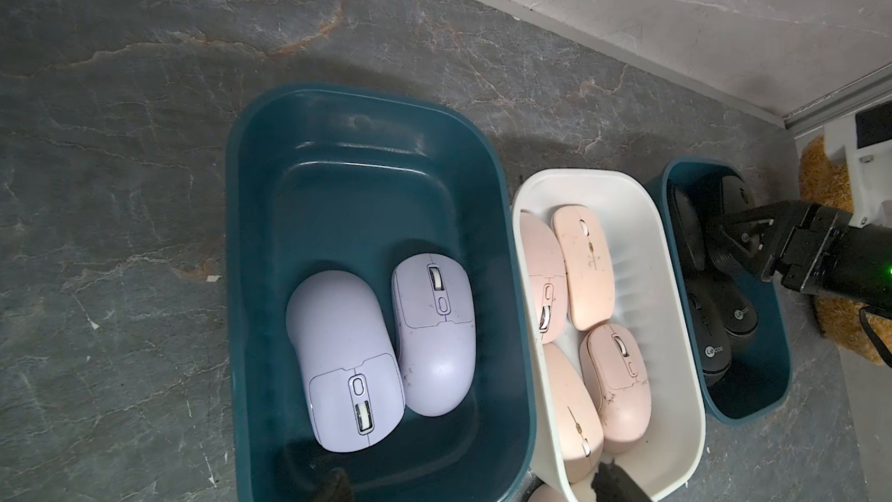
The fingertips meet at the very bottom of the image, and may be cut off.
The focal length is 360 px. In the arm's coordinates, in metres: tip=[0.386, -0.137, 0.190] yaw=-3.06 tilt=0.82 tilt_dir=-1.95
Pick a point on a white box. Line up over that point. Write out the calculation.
White box: pixel (662, 460)
Going straight down, the gripper lands at: (373, 432)
Offset right in the image ~ 0.240 m
Offset up in the image ~ -0.033 m
Image right, in the arm's axes = (cos(yaw), sin(yaw)) = (cos(-3.06), sin(-3.06)) = (-0.997, -0.082)
Image up, in the arm's axes = (-sin(yaw), cos(yaw)) = (0.082, -0.997)
Move = offset right * image right + offset up * image up = 0.240 * (-0.997, -0.082) + (-0.033) * (0.082, -0.997) = (-0.242, 0.013) m
Target = tip + move = (0.386, -0.137) + (-0.242, 0.013) = (0.144, -0.124) m
Length of the move = sqrt((-0.242)**2 + 0.013**2) = 0.242 m
Already lined up (within 0.02 m)? 0.242 >= 0.02, so no
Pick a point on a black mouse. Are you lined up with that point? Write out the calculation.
Black mouse: pixel (711, 335)
Going straight down, the gripper lands at: (373, 432)
Offset right in the image ~ 0.295 m
Offset up in the image ~ 0.068 m
Image right, in the arm's axes = (cos(yaw), sin(yaw)) = (cos(-3.06), sin(-3.06)) = (-0.997, -0.082)
Image up, in the arm's axes = (-sin(yaw), cos(yaw)) = (0.082, -0.997)
Move = offset right * image right + offset up * image up = 0.295 * (-0.997, -0.082) + 0.068 * (0.082, -0.997) = (-0.289, -0.092) m
Target = tip + move = (0.386, -0.137) + (-0.289, -0.092) = (0.097, -0.229) m
Length of the move = sqrt((-0.289)**2 + (-0.092)**2) = 0.303 m
Lined up (within 0.02 m)? 0.303 >= 0.02, so no
